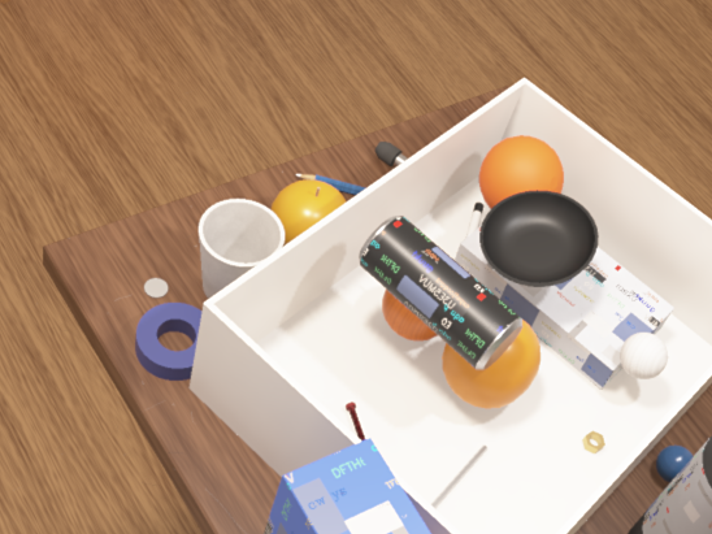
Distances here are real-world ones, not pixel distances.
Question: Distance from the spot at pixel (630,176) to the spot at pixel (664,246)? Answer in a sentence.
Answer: The direct distance between the spot at pixel (664,246) and the spot at pixel (630,176) works out to 0.07 metres.

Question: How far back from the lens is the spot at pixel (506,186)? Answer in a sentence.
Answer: The spot at pixel (506,186) appears at a camera distance of 1.05 metres.

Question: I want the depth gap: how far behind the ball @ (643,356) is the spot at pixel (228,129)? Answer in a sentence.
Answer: The depth offset of the spot at pixel (228,129) relative to the ball @ (643,356) is 1.41 metres.

